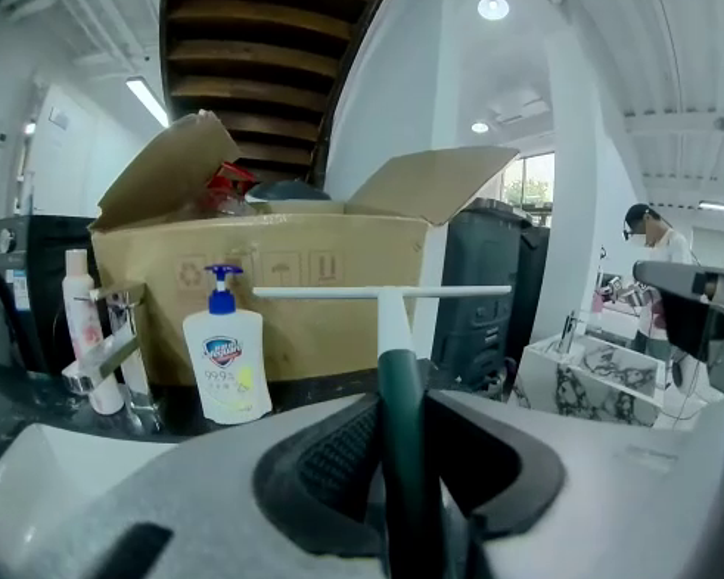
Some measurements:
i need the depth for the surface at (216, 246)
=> Around 254 millimeters.
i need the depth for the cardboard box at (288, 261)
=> Around 286 millimeters.
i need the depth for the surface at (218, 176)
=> Around 546 millimeters.
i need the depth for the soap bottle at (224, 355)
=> Around 229 millimeters.
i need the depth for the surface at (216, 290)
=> Around 235 millimeters.
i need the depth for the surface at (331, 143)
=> Around 1917 millimeters.
